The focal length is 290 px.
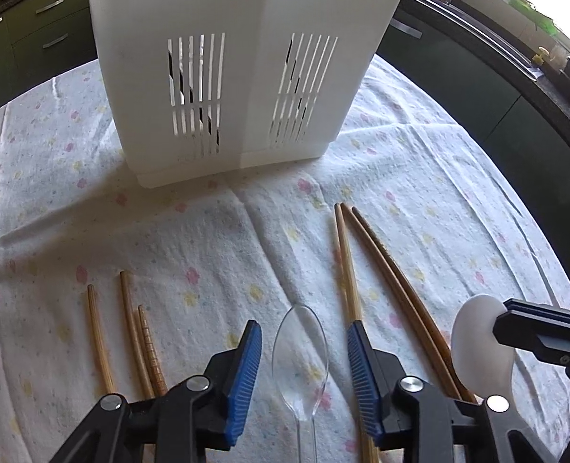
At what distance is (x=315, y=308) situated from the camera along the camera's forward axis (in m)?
0.147

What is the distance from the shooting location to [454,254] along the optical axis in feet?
0.604

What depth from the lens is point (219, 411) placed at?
0.218ft

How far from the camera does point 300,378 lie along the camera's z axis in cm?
12.8

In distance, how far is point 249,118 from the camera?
149 millimetres

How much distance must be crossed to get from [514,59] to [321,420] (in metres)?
0.692

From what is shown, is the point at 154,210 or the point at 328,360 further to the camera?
the point at 154,210

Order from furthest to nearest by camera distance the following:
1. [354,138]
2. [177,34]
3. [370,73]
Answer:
[370,73] > [354,138] > [177,34]

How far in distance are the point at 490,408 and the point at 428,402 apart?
19mm

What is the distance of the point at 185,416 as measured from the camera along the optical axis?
0.060 metres

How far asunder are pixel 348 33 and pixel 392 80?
232 mm

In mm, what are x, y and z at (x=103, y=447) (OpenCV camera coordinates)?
(-44, 48, 44)

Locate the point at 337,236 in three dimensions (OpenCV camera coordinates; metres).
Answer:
(0.032, 0.003, 0.174)

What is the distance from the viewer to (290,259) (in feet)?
0.519

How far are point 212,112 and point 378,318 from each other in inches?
5.51

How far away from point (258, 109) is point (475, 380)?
0.562ft

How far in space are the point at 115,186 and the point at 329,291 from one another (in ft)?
0.483

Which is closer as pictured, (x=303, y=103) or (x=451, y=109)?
(x=303, y=103)

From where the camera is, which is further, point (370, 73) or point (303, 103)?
point (370, 73)

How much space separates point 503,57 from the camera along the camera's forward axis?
0.356 m

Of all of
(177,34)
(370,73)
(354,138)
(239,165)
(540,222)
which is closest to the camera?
(177,34)

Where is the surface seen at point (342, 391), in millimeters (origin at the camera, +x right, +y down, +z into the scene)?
(28, 78, 127)

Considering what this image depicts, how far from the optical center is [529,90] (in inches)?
13.82
